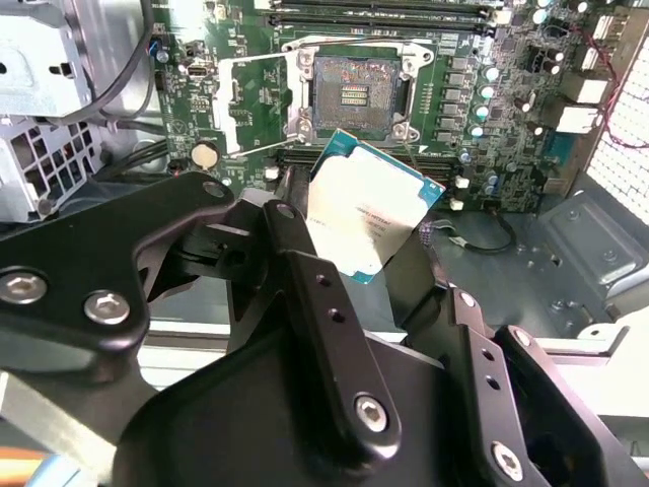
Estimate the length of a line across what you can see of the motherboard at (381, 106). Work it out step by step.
True size: about 30.4 cm
Endpoints: (161, 106), (601, 106)
Size in pixels = 601 - 161 = 440 px
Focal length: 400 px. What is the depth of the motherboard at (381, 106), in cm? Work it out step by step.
Depth = focal length * true size / size in pixels = 400 * 30.4 / 440 = 27.6 cm
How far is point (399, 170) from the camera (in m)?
0.14
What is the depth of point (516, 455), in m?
0.07
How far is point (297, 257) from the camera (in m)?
0.09
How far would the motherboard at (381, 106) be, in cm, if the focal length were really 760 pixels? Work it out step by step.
Depth = focal length * true size / size in pixels = 760 * 30.4 / 440 = 52.5 cm
